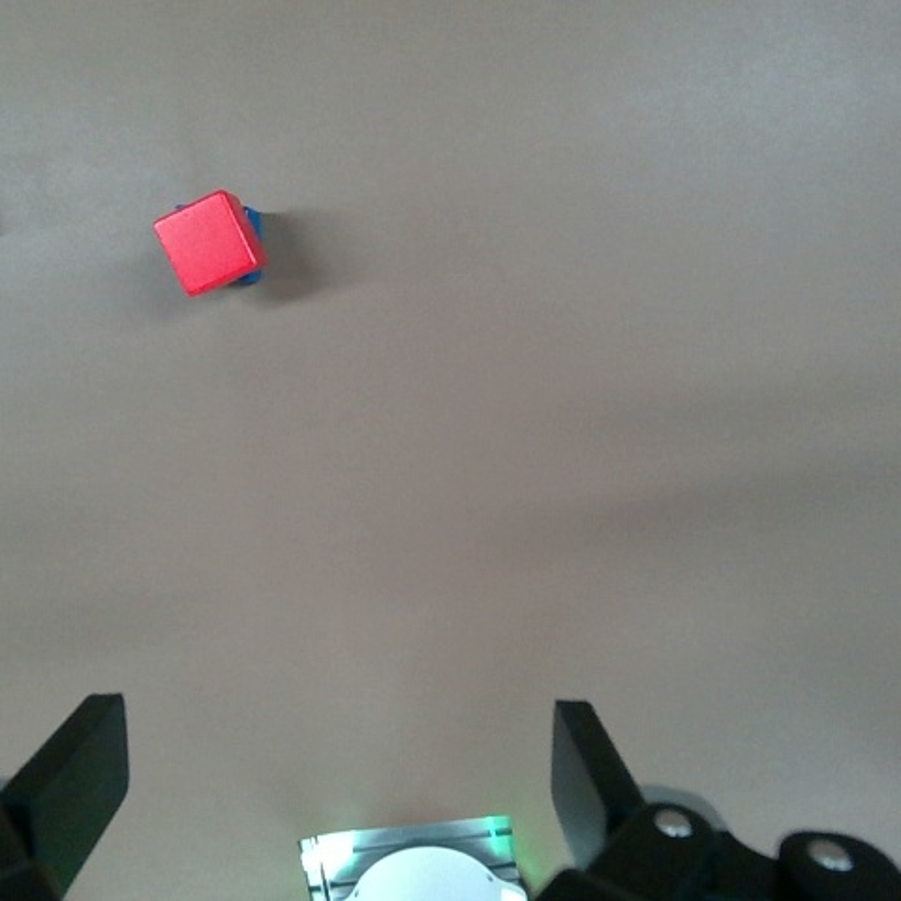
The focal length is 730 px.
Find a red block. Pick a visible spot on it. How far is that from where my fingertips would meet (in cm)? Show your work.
Where the fingertips would meet: pixel (347, 718), depth ≈ 16.4 cm
Red block: pixel (209, 244), depth ≈ 43.9 cm
Forward = object depth − fingertip depth = 43.9 − 16.4 = 27.5 cm
Right of the fingertips ≈ -10.2 cm
Down from the fingertips ≈ -18.6 cm
Distance = √(forward² + right² + down²) = √(27.5² + (-10.2)² + (-18.6)²) = 34.7 cm
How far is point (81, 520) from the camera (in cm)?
59.3
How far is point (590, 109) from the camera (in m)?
0.514
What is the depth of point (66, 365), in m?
0.560
